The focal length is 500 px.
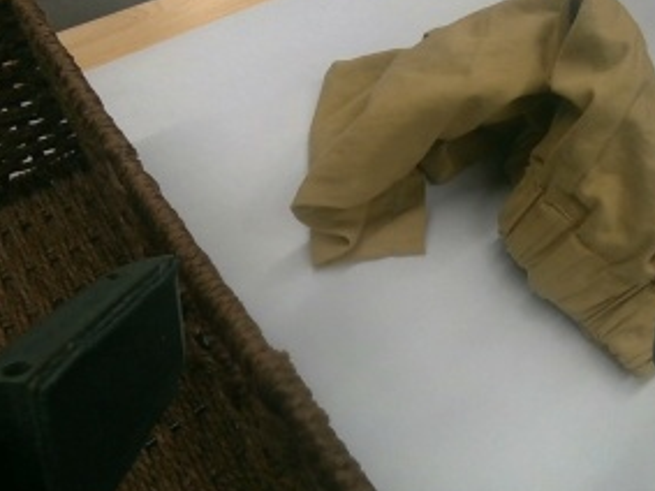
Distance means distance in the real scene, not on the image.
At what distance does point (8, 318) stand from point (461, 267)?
235mm

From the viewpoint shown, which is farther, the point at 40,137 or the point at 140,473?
the point at 40,137

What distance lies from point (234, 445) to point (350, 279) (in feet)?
0.330

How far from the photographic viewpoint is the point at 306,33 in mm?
405

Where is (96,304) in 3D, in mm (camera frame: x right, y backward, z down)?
(-34, -76, 9)

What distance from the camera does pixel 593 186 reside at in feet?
0.689

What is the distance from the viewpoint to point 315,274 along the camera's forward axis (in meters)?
0.276

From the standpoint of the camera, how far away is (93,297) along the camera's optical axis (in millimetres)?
78

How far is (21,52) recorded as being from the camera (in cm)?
26.2

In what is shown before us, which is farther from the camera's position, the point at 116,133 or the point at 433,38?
the point at 433,38

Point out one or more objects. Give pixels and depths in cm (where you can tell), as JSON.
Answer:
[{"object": "crumpled tan garment", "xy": [521, 163]}, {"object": "dark woven basket", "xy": [3, 198], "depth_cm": 30.3}]

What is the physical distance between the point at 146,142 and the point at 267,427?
242 millimetres

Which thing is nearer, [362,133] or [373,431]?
[373,431]

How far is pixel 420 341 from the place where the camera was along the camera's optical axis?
0.251 meters

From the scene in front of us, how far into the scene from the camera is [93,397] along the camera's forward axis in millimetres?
69

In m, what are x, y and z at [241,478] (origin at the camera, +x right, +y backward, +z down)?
(-0.036, -0.217, 0.099)

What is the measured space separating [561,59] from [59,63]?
212mm

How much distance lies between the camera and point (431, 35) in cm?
26.6
